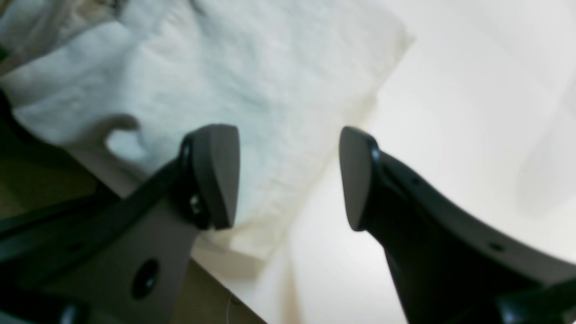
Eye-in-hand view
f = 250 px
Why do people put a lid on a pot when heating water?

A lid keeps the heat in, so the water boils sooner.

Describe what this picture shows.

A crumpled piece of pale fabric lies on a light, smooth surface, with two dark gripper fingers reaching in from the bottom of the view.

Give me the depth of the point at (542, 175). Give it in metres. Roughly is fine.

approx. 0.28 meters

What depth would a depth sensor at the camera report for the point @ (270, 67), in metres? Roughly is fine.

approx. 0.14 meters

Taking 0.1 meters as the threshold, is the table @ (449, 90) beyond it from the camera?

yes

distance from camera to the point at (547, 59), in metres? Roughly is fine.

approx. 0.28 meters

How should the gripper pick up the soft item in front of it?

Pinch a fold and lift gently.

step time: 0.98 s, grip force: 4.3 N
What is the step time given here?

The step time is 0.98 s.

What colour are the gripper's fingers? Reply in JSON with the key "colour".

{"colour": "black"}

